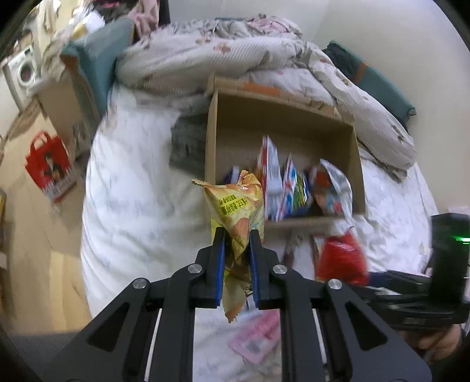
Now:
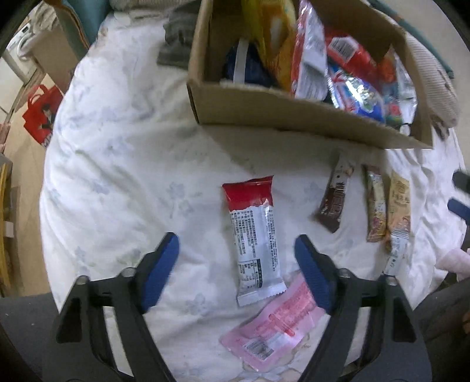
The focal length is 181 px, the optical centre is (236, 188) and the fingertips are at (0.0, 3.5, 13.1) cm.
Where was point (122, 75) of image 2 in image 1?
[143, 172]
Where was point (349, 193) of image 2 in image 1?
[298, 255]
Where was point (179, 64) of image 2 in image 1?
[185, 169]
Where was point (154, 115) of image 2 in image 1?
[175, 212]
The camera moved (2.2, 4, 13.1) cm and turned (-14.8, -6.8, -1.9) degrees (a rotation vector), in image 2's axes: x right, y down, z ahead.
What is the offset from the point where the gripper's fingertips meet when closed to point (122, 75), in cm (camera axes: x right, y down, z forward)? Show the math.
Match in image 1: (143, 172)
Lens distortion: too large to triangulate
Depth ~ 17.6 cm
Right of the camera ~ -15.7 cm
Down from the camera ~ -15.5 cm
From the fingertips = (right, down, depth) - fingertips = (-15.7, -15.5, 17.6) - (0.0, 3.5, 13.1) = (-15.7, -19.0, 4.5) cm
Would closing now pinch that exact spot? no
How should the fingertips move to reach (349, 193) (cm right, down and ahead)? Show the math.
Match in image 1: (298, 255)
Lens distortion: too large to triangulate
Depth ~ 17.2 cm
Right of the camera ~ 12.4 cm
Down from the camera ~ 0.5 cm
From the fingertips = (right, down, depth) - fingertips = (12.4, 0.5, 17.2) - (0.0, 3.5, 13.1) = (12.4, -3.0, 4.1) cm
Would closing now pinch that exact spot? no
